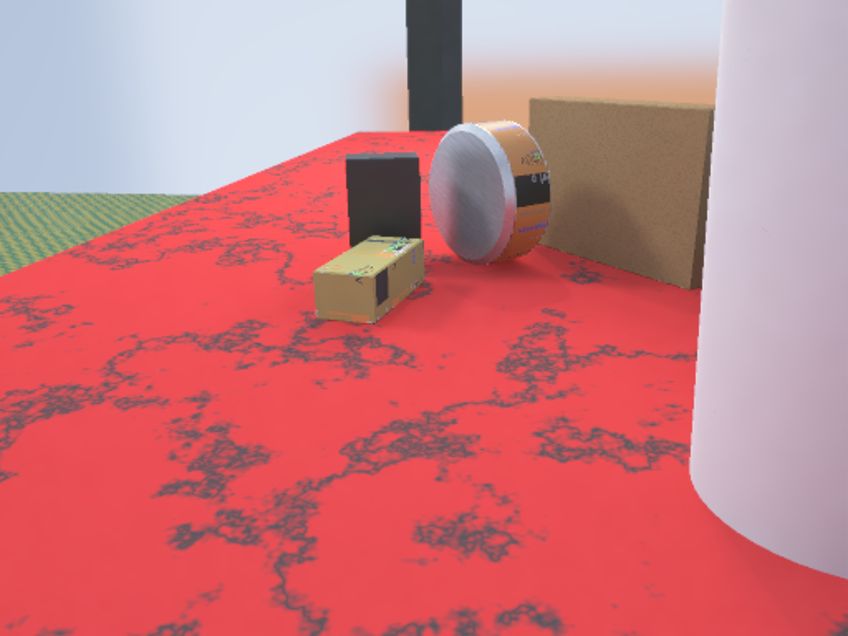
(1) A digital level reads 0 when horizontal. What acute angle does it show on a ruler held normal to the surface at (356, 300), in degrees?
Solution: 0°
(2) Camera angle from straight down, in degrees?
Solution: 70°
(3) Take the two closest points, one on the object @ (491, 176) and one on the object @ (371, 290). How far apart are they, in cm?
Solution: 3.9 centimeters
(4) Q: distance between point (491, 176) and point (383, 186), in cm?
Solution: 6.4 centimeters
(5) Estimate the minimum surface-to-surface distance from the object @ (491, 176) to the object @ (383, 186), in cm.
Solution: 1.3 centimeters
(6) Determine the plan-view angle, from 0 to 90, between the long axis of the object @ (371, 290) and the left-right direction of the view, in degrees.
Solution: 71°
